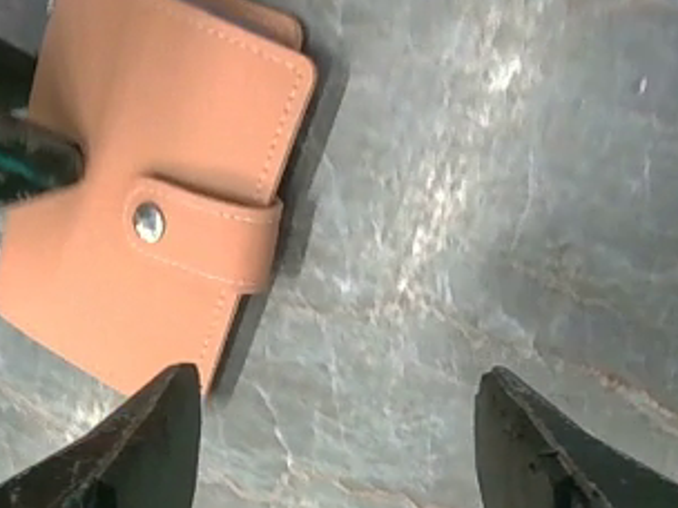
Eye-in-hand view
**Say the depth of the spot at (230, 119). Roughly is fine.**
21 cm

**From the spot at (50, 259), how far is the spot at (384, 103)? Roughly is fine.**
10 cm

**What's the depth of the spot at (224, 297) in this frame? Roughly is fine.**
22 cm

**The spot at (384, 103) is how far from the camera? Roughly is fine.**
20 cm

